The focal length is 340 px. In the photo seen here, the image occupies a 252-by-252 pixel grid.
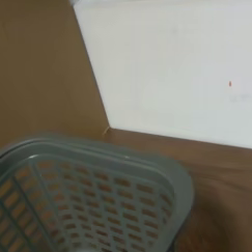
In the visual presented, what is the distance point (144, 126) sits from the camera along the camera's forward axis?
890mm

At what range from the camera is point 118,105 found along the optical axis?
0.889 m

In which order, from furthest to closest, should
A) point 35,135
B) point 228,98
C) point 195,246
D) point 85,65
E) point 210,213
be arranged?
point 85,65
point 228,98
point 210,213
point 195,246
point 35,135

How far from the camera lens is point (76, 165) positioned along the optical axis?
480 mm

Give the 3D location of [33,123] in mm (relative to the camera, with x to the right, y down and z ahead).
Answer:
(-193, -4, 707)

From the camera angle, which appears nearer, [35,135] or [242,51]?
[35,135]

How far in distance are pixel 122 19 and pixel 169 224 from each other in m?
0.527

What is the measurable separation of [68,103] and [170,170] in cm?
46.1

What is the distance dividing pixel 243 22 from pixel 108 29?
0.295m

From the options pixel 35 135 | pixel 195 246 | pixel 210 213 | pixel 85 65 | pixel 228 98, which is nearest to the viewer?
pixel 35 135

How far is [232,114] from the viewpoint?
0.744m

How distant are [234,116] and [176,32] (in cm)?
22.4

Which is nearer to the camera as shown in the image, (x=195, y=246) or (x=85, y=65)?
(x=195, y=246)

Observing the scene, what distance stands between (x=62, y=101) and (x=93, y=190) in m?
0.337

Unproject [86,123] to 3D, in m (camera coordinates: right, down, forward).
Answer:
(-0.100, -0.005, 0.861)

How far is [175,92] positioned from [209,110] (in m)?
0.086

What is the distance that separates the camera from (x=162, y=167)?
0.388 metres

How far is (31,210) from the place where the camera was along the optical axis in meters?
0.530

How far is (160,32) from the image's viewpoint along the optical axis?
2.327ft

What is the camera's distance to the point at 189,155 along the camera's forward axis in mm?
803

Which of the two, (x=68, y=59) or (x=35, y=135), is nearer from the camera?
(x=35, y=135)

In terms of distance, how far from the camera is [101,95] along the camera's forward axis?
2.949 ft

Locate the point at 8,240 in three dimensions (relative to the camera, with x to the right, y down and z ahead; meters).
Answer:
(-0.176, 0.171, 0.502)
